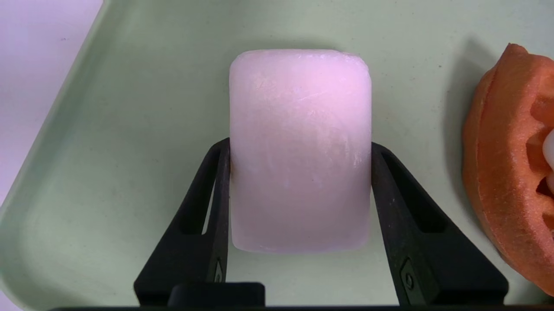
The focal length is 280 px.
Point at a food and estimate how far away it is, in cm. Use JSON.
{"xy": [508, 125], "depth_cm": 11.2}
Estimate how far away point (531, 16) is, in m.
0.145
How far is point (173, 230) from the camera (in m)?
0.085
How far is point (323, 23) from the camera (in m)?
0.141
